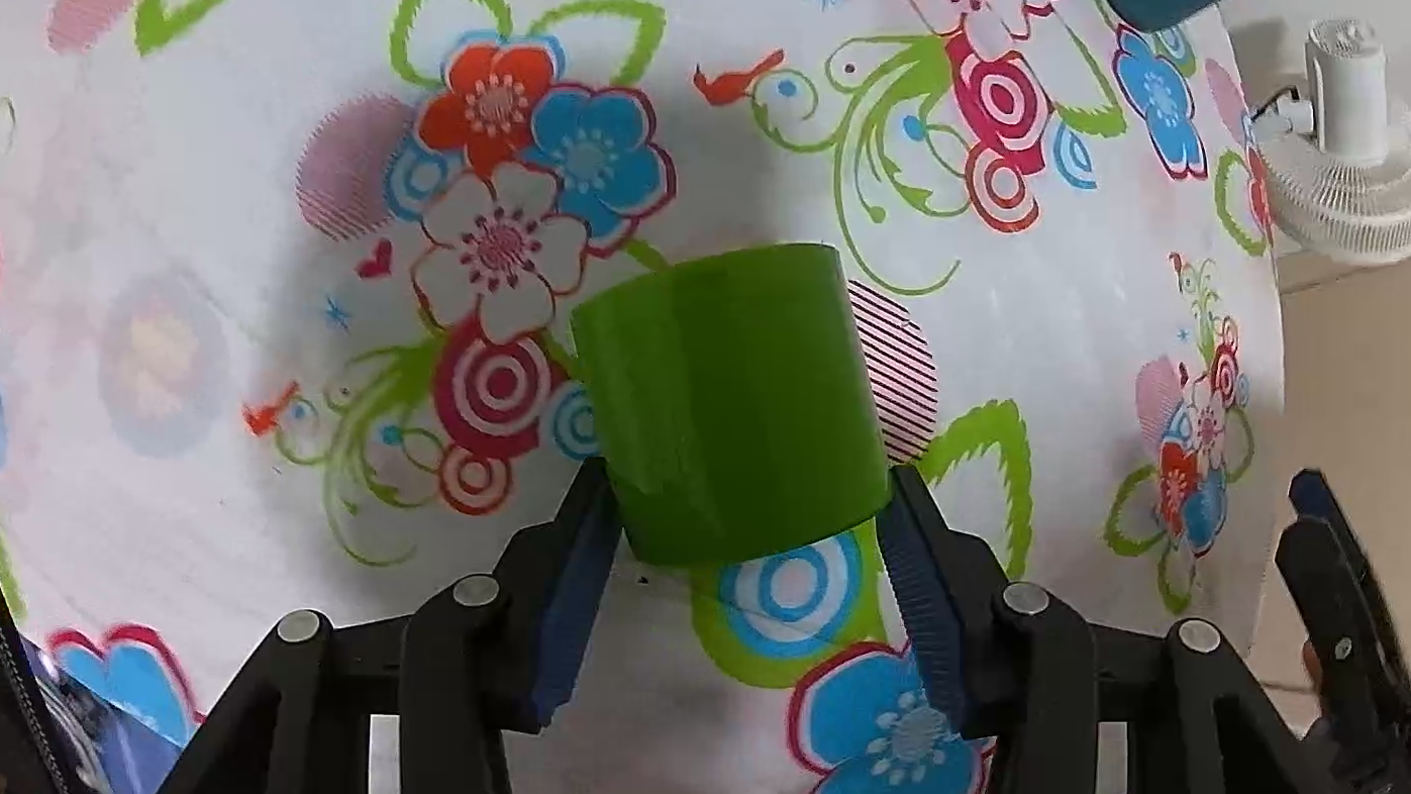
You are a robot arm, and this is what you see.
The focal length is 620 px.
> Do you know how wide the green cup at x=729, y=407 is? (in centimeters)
Around 4.6 cm across.
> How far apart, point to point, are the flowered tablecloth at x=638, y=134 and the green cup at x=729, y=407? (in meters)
Estimated: 0.089 m.
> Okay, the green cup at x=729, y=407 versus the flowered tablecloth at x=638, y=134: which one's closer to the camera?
That's the green cup.
